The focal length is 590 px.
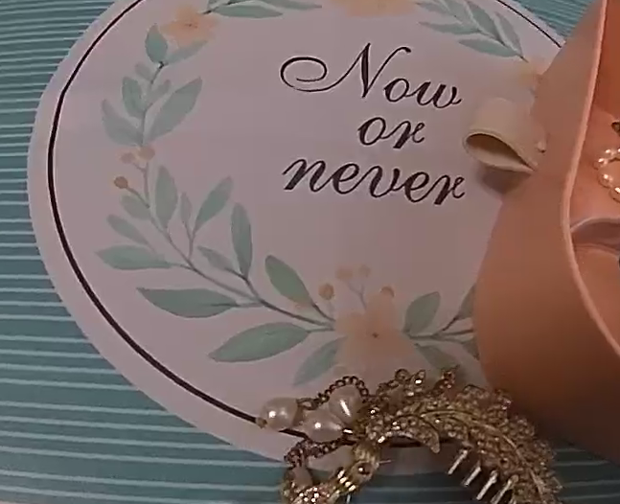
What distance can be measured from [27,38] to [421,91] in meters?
0.136

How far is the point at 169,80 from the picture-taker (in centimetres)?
17.7

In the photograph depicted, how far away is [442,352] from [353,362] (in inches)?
0.94

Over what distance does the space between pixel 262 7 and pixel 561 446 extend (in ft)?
0.563

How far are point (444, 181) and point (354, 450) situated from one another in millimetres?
86

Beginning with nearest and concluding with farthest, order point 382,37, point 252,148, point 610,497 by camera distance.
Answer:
1. point 610,497
2. point 252,148
3. point 382,37

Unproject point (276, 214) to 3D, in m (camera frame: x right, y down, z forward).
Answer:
(-0.009, -0.010, 0.159)

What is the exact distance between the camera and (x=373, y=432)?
126 mm

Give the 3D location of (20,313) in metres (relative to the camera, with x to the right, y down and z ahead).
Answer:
(-0.074, 0.013, 0.137)

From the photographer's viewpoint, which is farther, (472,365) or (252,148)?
(252,148)

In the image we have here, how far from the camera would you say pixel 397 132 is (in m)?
0.178

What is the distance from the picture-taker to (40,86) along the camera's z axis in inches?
6.73

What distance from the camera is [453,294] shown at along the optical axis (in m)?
0.155

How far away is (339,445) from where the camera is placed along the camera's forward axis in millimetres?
126

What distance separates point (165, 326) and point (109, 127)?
65mm

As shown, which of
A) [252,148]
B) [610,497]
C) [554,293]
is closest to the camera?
[554,293]

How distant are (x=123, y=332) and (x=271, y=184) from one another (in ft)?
0.187

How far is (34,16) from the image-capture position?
0.186 metres

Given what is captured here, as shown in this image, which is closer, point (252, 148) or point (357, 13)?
point (252, 148)

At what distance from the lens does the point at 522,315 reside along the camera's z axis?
4.93 inches

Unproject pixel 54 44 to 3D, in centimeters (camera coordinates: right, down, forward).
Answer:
(-8.6, -7.4, 18.0)

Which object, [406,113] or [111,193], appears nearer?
[111,193]

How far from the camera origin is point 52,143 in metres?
0.162
